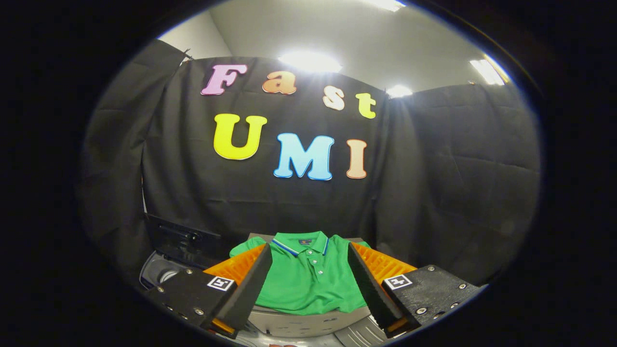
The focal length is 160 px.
### Looking at this photo, what's the depth of the surface at (266, 224)?
0.911 m

### how far away is the surface at (216, 210) from the camera in this shot
0.799 m

### Depth of the surface at (403, 226) from the viewer?
0.877 m

### How far apart, point to point, are the surface at (211, 117) and the surface at (216, 210)?
0.647 m

### Pick the nearer of the surface at (211, 117) and the surface at (348, 107).
the surface at (211, 117)

